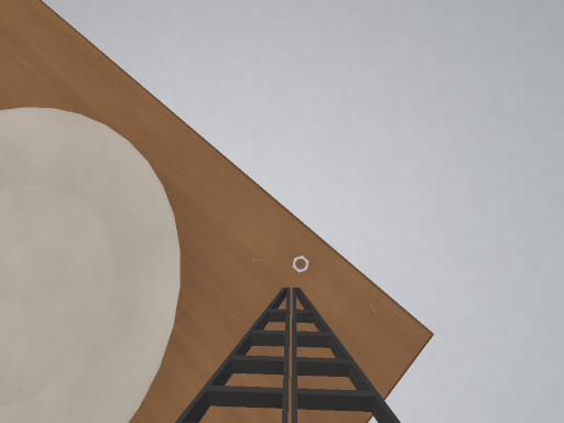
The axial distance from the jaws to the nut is 4.8 centimeters.
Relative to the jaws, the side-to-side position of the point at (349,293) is 3.7 centimeters right.
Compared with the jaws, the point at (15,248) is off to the left.
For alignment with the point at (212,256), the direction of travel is left.
